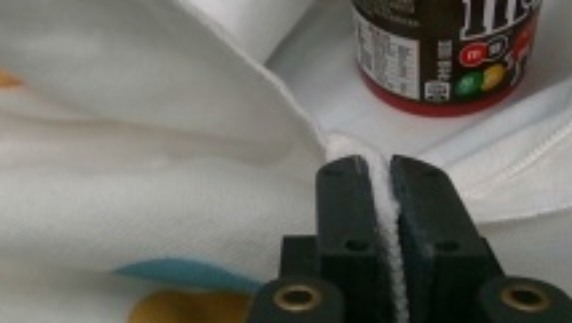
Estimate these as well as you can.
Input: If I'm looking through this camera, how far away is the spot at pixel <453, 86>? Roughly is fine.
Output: Maybe 0.20 meters.
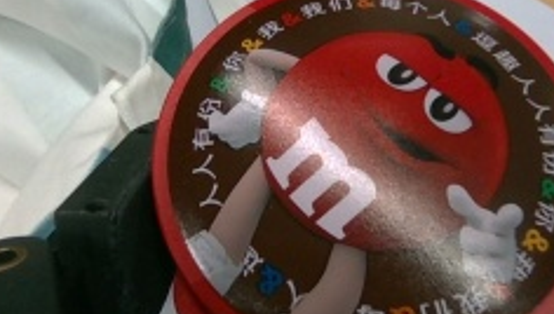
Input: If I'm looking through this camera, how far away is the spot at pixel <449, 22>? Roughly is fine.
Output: Maybe 0.08 meters.
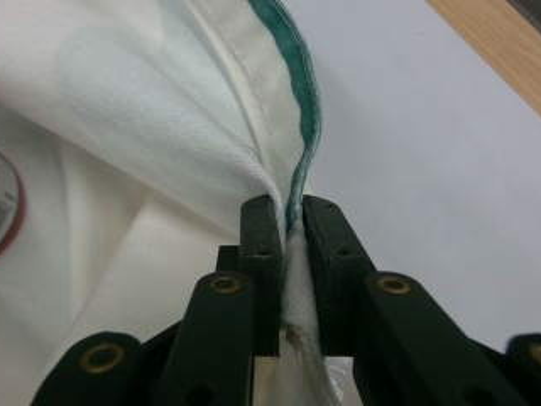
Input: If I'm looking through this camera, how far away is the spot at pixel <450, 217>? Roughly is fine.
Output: Maybe 0.21 meters.
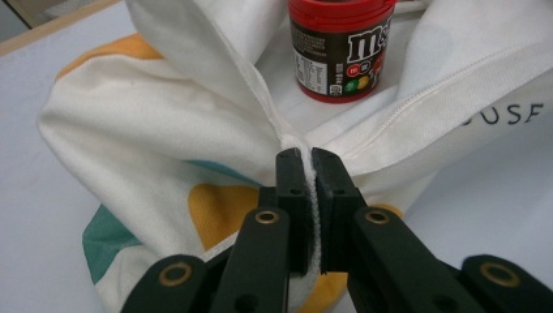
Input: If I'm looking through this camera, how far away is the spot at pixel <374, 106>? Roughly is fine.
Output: Maybe 0.19 meters.
